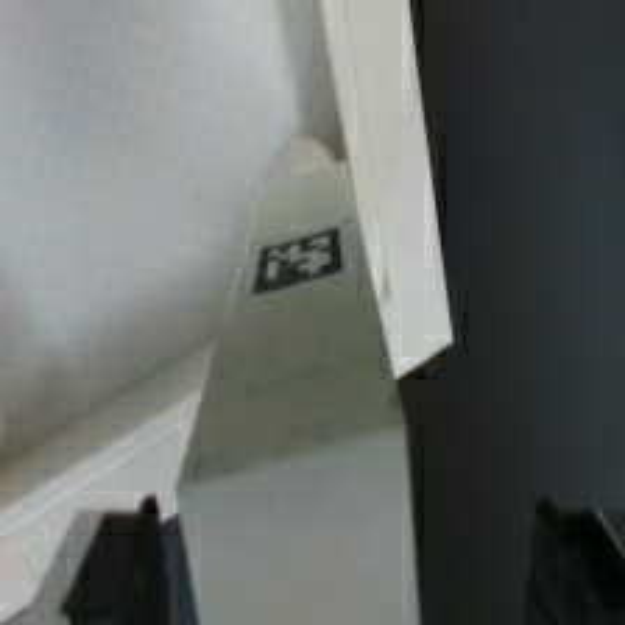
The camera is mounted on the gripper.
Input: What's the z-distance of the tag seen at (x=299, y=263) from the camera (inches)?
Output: About 3.9 inches.
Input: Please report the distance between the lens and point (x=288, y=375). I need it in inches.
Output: About 3.0 inches.
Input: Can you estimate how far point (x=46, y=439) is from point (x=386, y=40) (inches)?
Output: About 7.0 inches.
